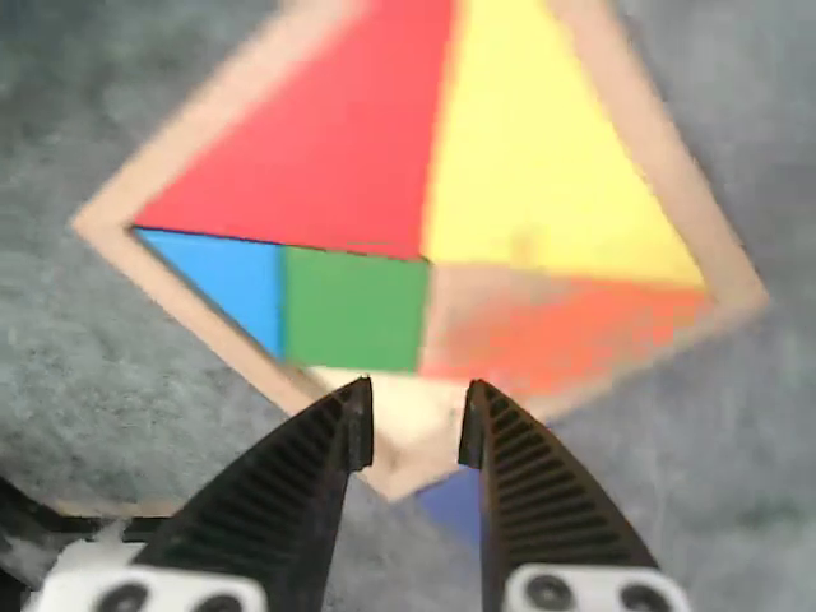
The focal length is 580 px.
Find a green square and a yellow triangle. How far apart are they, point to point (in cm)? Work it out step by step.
Green square: pixel (352, 313), depth ≈ 15.5 cm
Yellow triangle: pixel (537, 188), depth ≈ 13.4 cm
Gap across the image ≈ 5.3 cm
Depth gap = 15.5 - 13.4 = 2.1 cm
Straight-line distance = √(gap across the image² + depth gap²) = √(5.3² + 2.1²) = 5.7 cm
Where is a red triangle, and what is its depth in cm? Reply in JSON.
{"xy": [324, 168], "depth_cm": 13.5}
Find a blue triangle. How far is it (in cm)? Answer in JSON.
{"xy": [236, 273], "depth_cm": 15.1}
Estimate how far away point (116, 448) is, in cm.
19.1
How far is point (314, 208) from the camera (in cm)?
14.0
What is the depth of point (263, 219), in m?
0.142
